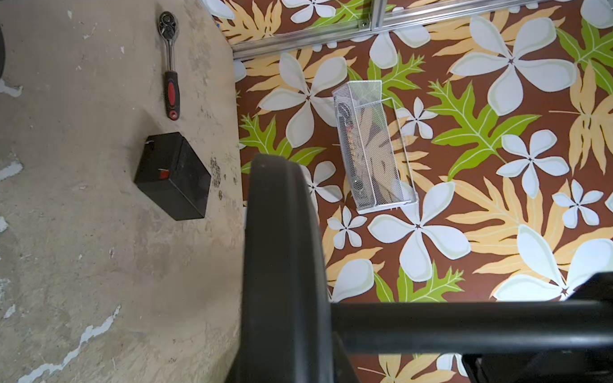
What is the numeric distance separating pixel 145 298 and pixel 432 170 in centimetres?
65.7

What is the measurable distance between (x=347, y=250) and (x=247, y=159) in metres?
0.352

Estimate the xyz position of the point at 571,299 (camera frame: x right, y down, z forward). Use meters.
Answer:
(0.110, 0.042, 0.131)

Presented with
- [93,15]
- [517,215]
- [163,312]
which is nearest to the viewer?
[93,15]

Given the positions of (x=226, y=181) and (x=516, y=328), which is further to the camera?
(x=226, y=181)

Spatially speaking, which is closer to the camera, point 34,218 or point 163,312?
point 34,218

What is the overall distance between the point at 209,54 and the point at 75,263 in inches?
19.07

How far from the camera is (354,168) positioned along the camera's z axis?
67.6cm

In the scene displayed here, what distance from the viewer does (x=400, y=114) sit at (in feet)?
2.552

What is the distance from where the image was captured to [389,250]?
2.443 ft

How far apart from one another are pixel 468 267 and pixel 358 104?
1.460 feet

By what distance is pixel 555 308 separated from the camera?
0.124m

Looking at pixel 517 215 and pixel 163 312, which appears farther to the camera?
pixel 517 215

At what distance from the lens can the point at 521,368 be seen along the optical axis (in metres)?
0.147

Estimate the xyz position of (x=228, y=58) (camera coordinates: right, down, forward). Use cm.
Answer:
(-19.6, -31.3, 73.8)

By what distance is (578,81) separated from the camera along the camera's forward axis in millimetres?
726

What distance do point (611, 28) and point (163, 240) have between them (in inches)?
41.97

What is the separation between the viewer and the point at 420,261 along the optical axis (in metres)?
0.730

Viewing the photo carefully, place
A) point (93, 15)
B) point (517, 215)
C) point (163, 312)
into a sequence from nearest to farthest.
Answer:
point (93, 15)
point (163, 312)
point (517, 215)

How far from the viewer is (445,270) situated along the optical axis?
72.0 centimetres

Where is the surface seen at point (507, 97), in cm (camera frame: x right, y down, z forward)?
(48.8, -21.5, 74.4)

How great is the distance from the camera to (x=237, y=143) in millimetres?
740

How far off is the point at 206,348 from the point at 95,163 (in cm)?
33.4
